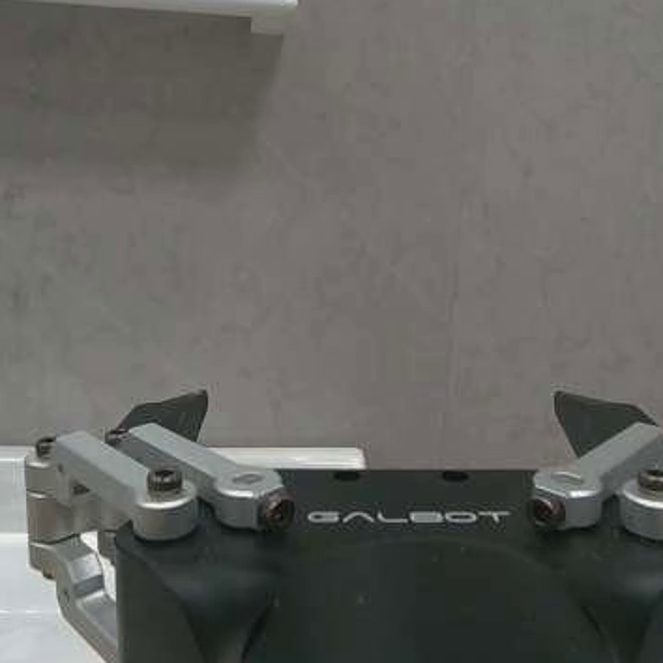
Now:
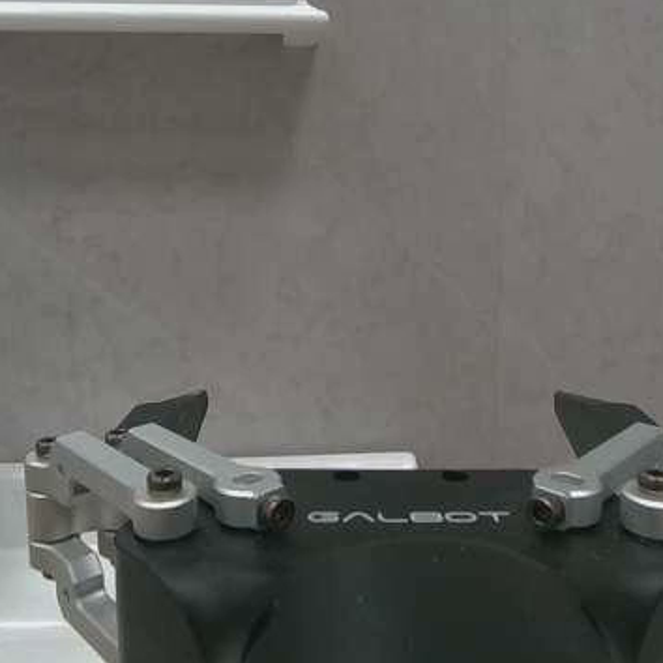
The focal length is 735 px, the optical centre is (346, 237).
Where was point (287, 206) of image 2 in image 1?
[246, 195]
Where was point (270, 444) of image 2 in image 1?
[219, 436]
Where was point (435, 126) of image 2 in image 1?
[399, 122]
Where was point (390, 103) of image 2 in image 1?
[355, 97]
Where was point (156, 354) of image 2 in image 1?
[105, 339]
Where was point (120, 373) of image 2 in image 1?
[67, 357]
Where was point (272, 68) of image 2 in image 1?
[238, 54]
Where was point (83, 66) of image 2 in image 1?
[44, 40]
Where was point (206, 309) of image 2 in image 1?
[159, 295]
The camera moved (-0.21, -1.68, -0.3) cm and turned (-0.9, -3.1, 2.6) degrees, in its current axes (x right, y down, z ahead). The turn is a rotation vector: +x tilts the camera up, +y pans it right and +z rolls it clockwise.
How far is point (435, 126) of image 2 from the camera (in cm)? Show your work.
Match in image 1: (399, 122)
Lens distortion: small
With the camera's turn undone = (399, 122) rotated by (0.9, 3.1, -2.6) degrees = (434, 106)
Shift in y = 106 − 126 = -20 px
Pixels from centre = 106 − 237 = -131 px
Depth = (focal length × move down − pixels from centre × move ahead) / shift = (735 × (-1.68) − (-131) × (-0.3)) / (-20) = (-1234.8 − 39.3) / (-20) = -1274.1 / (-20) = 63.7 cm
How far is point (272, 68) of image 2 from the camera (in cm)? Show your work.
Match in image 1: (238, 54)
Lens distortion: small
With the camera's turn undone = (238, 54) rotated by (0.9, 3.1, -2.6) degrees = (270, 47)
Shift in y = 47 − 68 = -21 px
Pixels from centre = 47 − 237 = -190 px
Depth = (focal length × move down − pixels from centre × move ahead) / shift = (735 × (-1.68) − (-190) × (-0.3)) / (-21) = (-1234.8 − 57) / (-21) = -1291.8 / (-21) = 61.5 cm
